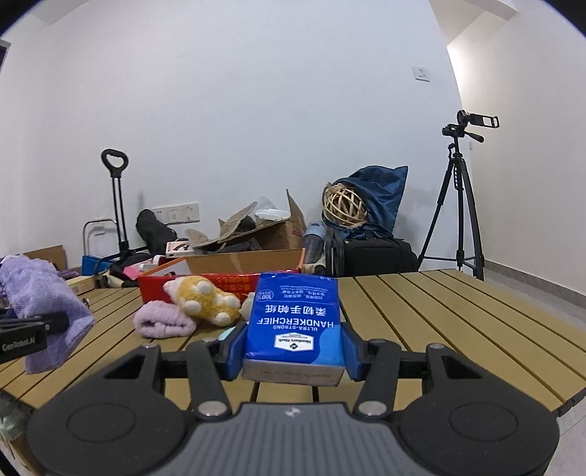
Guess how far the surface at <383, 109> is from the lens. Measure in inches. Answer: 44.3
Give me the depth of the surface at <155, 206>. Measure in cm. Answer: 121.9
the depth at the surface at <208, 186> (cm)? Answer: 120.3
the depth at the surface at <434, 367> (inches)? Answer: 2.8
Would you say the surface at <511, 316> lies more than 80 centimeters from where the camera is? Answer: No.
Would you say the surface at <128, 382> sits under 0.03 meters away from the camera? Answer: No.
